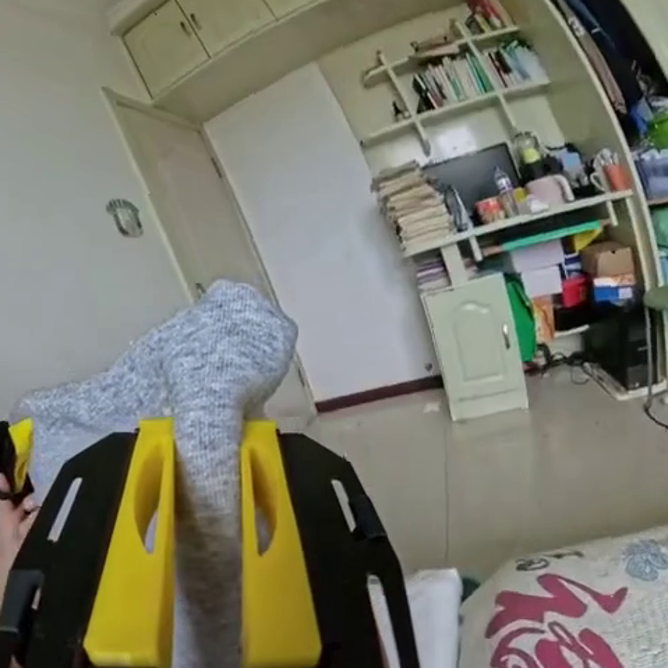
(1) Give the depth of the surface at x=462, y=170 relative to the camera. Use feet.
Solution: 8.4
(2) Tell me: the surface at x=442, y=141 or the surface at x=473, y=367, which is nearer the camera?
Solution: surface at x=473, y=367
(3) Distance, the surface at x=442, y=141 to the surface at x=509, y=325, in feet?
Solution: 4.4
